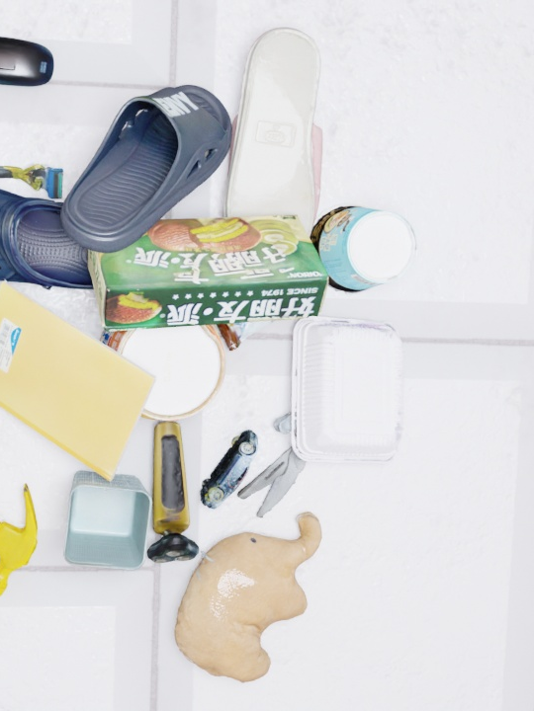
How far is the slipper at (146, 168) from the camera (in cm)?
96.0
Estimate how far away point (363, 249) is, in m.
0.98
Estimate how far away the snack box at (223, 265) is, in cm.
97.0
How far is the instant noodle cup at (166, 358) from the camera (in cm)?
102.4
